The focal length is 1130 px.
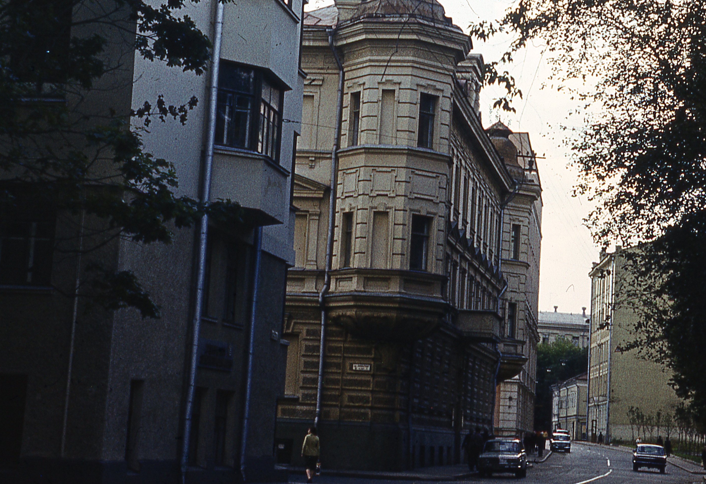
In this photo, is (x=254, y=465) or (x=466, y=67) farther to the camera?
(x=466, y=67)

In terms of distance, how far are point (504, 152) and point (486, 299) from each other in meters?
10.4

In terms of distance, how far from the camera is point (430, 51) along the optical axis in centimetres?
3956

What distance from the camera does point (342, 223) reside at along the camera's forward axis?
130ft

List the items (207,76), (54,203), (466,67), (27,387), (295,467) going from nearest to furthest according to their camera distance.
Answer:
(54,203)
(27,387)
(207,76)
(295,467)
(466,67)

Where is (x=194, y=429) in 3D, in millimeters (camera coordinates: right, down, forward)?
(-3384, 3999, 24238)

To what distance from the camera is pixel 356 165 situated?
3918 cm

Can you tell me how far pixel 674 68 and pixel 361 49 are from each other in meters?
20.3

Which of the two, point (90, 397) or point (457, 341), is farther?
point (457, 341)

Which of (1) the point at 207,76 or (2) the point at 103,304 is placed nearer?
(2) the point at 103,304

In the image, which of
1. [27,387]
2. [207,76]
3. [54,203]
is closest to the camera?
[54,203]

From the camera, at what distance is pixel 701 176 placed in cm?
2122

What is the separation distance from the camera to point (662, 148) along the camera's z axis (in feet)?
69.8

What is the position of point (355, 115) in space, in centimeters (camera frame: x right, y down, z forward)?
(9, -444, 3984)

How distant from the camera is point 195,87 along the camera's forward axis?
76.6ft

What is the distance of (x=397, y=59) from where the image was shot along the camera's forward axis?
39.0 m

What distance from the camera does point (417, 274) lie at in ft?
124

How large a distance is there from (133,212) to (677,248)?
12.0 meters

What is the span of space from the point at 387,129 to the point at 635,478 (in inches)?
724

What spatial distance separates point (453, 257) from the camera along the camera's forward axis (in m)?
47.7

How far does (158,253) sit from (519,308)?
50461mm

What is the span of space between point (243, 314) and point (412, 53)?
52.3 ft

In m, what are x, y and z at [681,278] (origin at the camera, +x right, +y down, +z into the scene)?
(6.97, 0.77, 23.97)
